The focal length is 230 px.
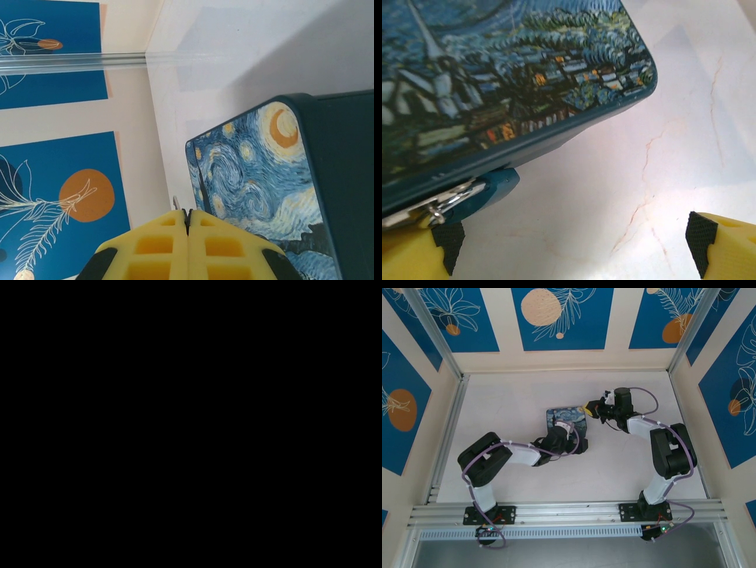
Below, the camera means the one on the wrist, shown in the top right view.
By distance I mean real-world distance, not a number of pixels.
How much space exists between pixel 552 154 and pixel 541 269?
0.202ft

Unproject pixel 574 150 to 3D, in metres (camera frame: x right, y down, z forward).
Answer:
(0.003, 0.007, 0.148)

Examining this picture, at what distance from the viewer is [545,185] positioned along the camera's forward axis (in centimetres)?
13.1

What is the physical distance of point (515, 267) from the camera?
11.0 cm

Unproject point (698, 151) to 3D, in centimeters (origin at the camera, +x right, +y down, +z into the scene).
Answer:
(12.1, 1.1, 21.4)

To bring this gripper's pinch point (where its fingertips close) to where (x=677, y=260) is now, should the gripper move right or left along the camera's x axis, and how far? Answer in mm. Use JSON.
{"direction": "right", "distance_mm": 74}

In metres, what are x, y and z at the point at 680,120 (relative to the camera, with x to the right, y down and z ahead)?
(0.105, -0.018, 0.216)

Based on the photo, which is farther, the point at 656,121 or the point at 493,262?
the point at 656,121

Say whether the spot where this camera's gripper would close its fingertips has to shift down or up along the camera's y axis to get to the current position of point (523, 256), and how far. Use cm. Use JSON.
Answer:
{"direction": "down", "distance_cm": 2.3}

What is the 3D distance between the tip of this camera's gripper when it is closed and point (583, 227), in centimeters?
4.4

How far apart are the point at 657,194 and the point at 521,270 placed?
0.111 metres

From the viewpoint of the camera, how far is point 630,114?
0.185 metres

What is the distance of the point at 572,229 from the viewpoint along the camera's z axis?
0.428ft

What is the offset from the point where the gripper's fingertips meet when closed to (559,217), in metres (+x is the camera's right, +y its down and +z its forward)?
(-0.007, 0.009, 0.036)

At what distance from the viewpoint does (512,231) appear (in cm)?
11.5

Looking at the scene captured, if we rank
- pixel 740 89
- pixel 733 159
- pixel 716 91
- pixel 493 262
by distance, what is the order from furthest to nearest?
pixel 740 89
pixel 716 91
pixel 733 159
pixel 493 262

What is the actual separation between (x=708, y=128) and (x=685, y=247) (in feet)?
0.423

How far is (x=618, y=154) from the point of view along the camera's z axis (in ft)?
0.543

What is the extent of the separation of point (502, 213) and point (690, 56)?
0.270m

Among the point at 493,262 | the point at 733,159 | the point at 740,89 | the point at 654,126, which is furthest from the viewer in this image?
the point at 740,89

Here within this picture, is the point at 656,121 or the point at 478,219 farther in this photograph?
the point at 656,121

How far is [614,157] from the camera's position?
0.534ft

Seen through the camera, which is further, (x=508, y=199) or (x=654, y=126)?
(x=654, y=126)

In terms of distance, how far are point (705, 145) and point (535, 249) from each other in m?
0.190

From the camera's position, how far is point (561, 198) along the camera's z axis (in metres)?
0.133

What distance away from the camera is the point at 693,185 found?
0.195 meters

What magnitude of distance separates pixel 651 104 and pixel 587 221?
0.120 m
